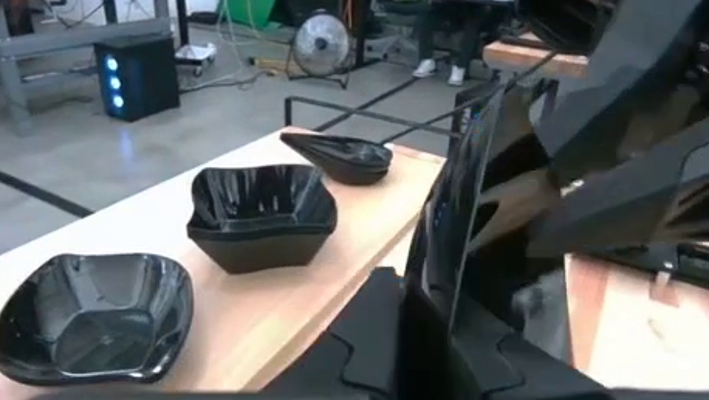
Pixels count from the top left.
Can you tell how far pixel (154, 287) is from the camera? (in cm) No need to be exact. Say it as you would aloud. twenty-six centimetres
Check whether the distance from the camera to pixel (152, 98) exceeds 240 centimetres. yep
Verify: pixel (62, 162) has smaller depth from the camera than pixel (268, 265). nope
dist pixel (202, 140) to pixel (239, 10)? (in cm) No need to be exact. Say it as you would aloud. two hundred sixty-six centimetres
